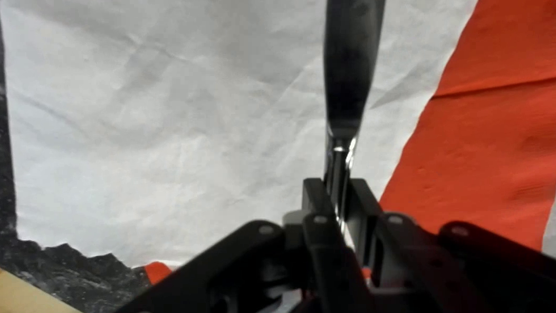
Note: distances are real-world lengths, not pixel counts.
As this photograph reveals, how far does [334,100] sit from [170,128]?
8.7 centimetres

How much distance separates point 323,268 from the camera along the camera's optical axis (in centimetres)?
9.4

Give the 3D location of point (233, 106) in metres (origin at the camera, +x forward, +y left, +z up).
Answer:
(0.188, 0.022, 0.024)

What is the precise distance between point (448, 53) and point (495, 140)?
0.060m

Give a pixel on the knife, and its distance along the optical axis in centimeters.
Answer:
(352, 65), 13.9 centimeters

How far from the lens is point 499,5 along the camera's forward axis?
0.576 ft

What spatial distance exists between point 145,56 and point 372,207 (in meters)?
0.118

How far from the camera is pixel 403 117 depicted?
20.1 cm

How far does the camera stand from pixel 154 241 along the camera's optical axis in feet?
0.734

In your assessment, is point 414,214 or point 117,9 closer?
point 117,9

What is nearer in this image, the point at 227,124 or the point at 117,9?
the point at 117,9

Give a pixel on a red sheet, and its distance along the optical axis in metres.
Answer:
[512, 112], 0.203 metres

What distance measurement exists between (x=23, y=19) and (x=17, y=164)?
0.074 metres

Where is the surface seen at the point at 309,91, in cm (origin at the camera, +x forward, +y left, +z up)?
(18.8, -1.5, 3.1)

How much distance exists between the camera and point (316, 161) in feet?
0.682

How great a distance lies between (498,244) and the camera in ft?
0.376

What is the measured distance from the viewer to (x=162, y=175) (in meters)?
0.204

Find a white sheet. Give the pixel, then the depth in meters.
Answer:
[165,122], 0.190 meters

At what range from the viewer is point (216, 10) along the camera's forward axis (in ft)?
0.547

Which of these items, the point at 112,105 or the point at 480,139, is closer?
the point at 112,105
